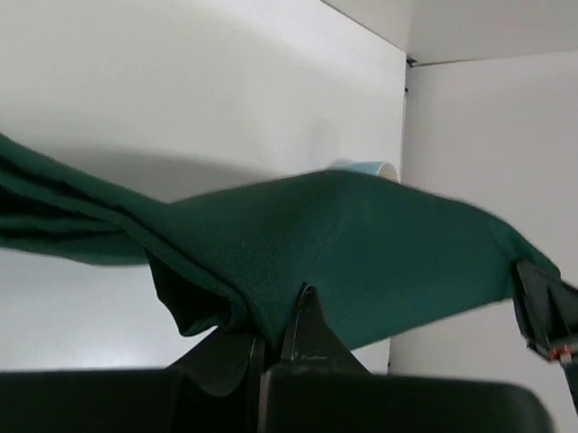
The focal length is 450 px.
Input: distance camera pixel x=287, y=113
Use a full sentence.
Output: Pixel x=287, y=113 appears at a camera distance of 0.642 m.
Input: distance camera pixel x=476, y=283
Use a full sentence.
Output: Pixel x=476, y=283 appears at a camera distance of 0.367 m.
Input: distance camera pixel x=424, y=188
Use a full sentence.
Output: Pixel x=424, y=188 appears at a camera distance of 0.981 m.
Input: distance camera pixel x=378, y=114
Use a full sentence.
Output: Pixel x=378, y=114 appears at a camera distance of 0.850 m.
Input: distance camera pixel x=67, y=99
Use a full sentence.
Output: Pixel x=67, y=99 appears at a camera distance of 0.408 m.
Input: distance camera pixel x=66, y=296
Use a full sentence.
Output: Pixel x=66, y=296 appears at a camera distance of 0.419 m.
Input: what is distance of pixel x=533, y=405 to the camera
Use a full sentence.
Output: The distance between the lens and pixel x=533, y=405 is 0.032 m.
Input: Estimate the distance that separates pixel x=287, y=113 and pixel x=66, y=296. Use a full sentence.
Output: The Euclidean distance from pixel x=287, y=113 to pixel x=66, y=296 measures 0.373 m.
